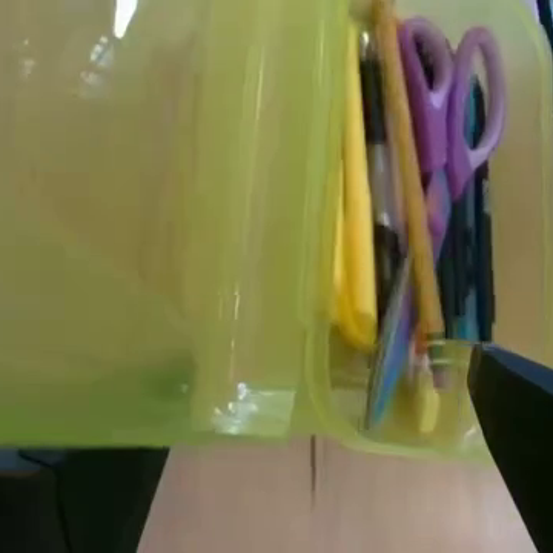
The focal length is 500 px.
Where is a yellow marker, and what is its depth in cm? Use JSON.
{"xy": [358, 225], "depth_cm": 16.1}
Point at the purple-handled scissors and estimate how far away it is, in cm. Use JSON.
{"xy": [450, 160], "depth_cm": 18.3}
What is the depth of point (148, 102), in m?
0.164
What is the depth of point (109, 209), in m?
0.150
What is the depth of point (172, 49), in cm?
17.1
